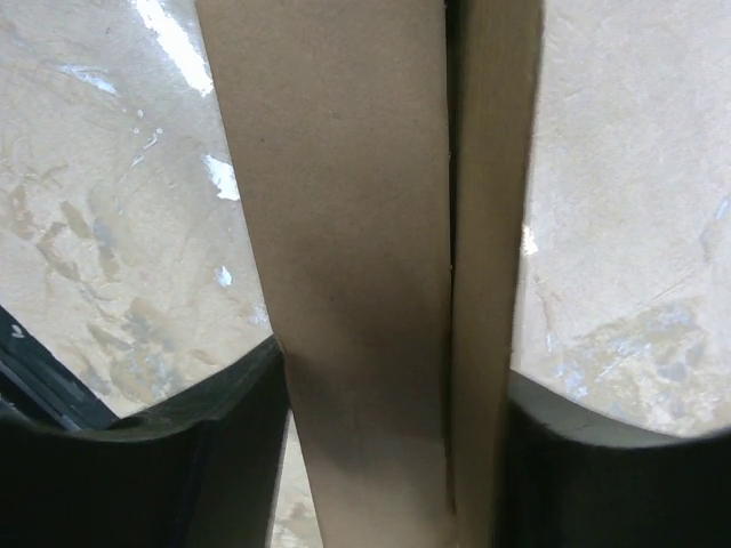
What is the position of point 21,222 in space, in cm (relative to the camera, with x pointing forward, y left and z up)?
(21.1, 16.8, 2.8)

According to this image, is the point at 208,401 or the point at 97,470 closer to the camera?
the point at 97,470

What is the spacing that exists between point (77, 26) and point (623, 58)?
22.3cm

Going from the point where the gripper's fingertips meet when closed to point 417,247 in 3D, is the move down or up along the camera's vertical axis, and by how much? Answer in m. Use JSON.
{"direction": "up", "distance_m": 0.026}

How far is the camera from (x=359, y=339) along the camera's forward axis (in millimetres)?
121

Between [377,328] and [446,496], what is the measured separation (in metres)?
0.07

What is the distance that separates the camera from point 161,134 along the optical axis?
195mm

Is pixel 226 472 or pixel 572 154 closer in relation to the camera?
pixel 226 472

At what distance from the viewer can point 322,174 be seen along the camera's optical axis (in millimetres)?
102

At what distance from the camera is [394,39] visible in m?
0.09

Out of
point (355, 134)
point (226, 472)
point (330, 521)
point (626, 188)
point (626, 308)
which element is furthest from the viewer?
point (626, 308)

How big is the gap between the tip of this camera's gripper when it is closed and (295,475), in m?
0.16

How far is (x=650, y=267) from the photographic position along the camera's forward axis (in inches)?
8.55

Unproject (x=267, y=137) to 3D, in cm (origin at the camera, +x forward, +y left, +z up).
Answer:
(9.8, 2.3, 3.1)

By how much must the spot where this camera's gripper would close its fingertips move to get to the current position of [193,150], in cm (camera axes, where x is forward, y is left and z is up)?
(4.8, 7.9, 7.6)

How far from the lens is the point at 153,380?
0.803 feet

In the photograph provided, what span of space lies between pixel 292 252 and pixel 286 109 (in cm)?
3.4

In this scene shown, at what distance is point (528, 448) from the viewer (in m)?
0.06

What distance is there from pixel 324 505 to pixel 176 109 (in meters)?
0.17

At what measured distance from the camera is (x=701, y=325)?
229 mm

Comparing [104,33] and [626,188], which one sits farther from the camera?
[626,188]

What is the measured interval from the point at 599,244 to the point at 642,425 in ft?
0.38

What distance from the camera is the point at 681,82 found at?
185mm

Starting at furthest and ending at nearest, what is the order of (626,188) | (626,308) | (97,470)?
(626,308) > (626,188) > (97,470)

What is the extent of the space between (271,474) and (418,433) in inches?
1.99

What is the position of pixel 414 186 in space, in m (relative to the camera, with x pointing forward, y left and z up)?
(0.100, -0.009, 0.021)

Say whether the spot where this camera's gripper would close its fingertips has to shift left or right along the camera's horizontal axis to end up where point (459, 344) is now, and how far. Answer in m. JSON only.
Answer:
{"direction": "right", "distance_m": 0.023}
